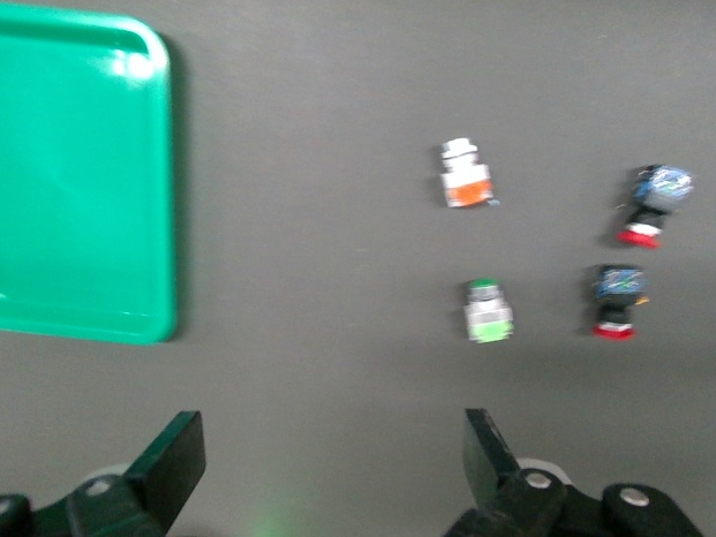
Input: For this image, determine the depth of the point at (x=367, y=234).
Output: ~0.479 m
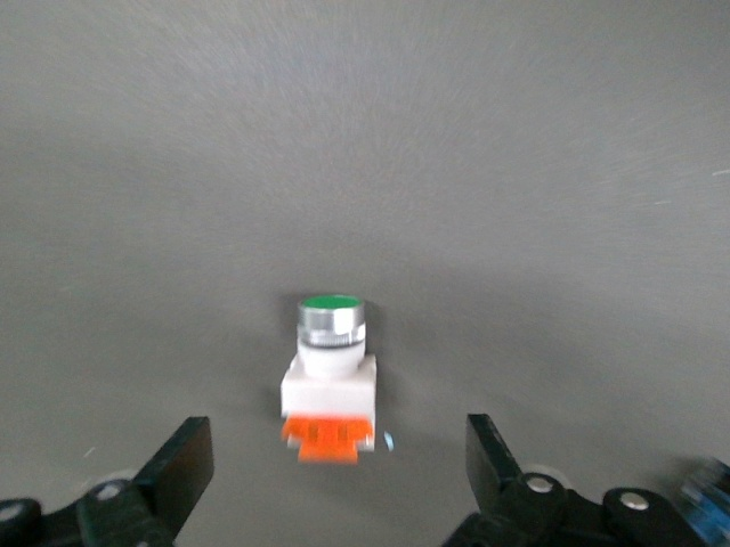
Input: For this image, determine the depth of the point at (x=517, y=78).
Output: ~0.172 m
